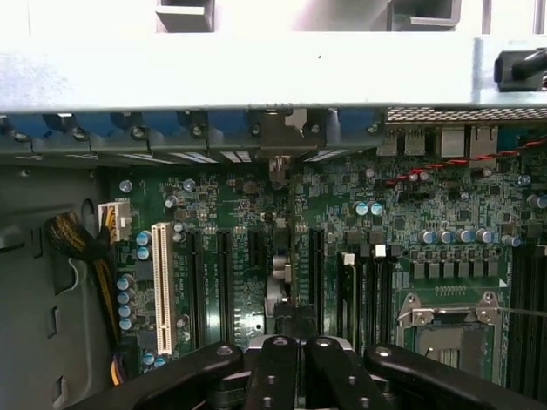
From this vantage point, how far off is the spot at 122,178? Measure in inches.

Roughly 8.7 inches from the viewpoint.

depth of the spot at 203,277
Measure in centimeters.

Around 22.6 centimeters.

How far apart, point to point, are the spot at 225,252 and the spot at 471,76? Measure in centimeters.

About 17.5 centimeters.

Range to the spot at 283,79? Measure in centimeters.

I'd say 7.7 centimeters.

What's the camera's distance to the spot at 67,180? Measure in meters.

The depth is 0.184 meters.

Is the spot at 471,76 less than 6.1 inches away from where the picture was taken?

yes

